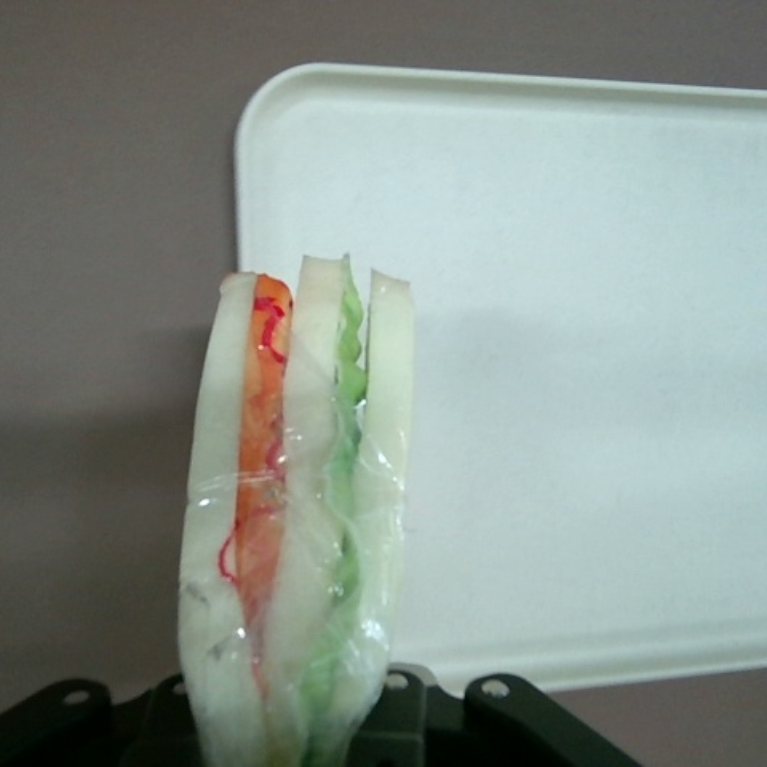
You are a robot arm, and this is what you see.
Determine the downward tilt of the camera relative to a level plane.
~81 degrees
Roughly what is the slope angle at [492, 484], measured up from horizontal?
~0 degrees
